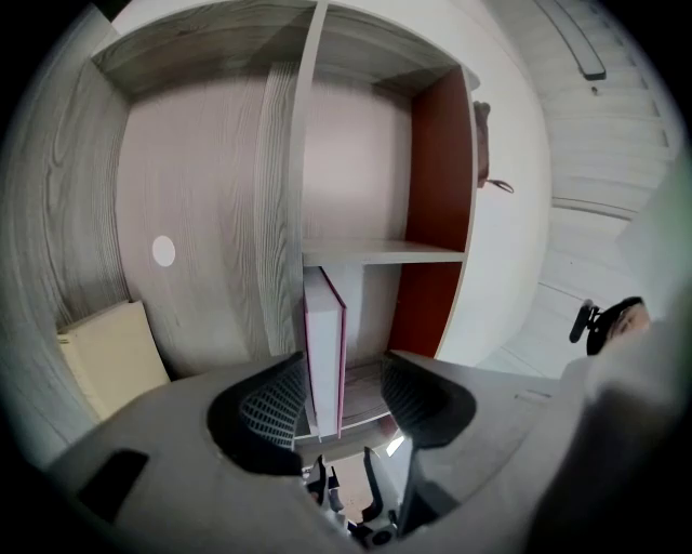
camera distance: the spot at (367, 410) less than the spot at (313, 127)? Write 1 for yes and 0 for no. 0
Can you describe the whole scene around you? My gripper is open in front of a shelf unit with grey wood-grain surfaces and a reddish-brown inner side. A few items stand in the lower part of the unit, while the upper right compartment looks empty. Beyond the unit on the right there are pale surfaces and part of a person.
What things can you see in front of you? I can see a grey wood-grain shelf unit, a white book-like object with pink edges, a cream box-like object, a reddish-brown panel and black gripper fingers.
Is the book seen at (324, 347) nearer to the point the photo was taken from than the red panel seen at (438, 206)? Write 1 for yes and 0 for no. 1
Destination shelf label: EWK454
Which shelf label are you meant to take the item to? The item should go to the shelf labelled EWK454.
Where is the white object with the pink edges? It is standing upright in the lower right compartment of the shelf unit, under the short horizontal shelf.
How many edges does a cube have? Twelve edges
